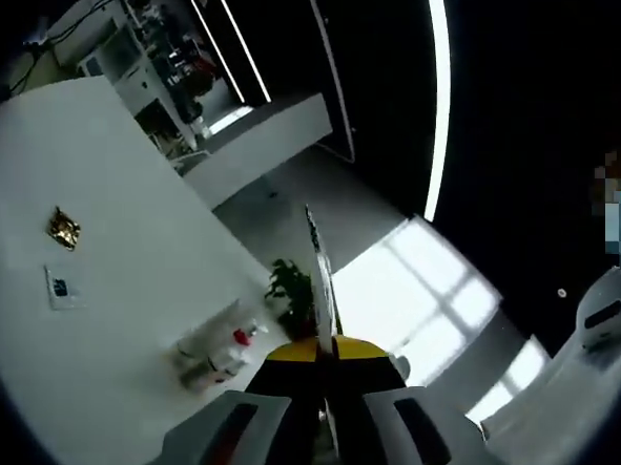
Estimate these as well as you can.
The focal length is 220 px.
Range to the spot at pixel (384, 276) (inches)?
Maybe 101.7 inches.
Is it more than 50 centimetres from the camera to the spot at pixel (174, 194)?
Yes
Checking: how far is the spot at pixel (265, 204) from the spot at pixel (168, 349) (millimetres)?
Somewhere around 3391 millimetres.
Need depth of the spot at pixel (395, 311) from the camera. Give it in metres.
Somewhere near 2.317 metres.
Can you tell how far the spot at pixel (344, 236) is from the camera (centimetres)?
299.8 centimetres.
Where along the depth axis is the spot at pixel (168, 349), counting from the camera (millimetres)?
290 millimetres.
